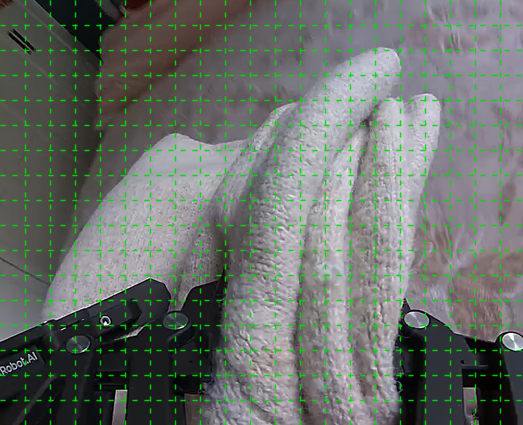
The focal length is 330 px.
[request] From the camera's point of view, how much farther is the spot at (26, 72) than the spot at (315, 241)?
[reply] Around 137.0 centimetres.
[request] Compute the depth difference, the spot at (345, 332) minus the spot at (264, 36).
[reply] Around -56.5 centimetres.
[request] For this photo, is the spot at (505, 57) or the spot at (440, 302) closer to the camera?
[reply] The spot at (440, 302).
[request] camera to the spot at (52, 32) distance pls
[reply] Around 167.5 centimetres.
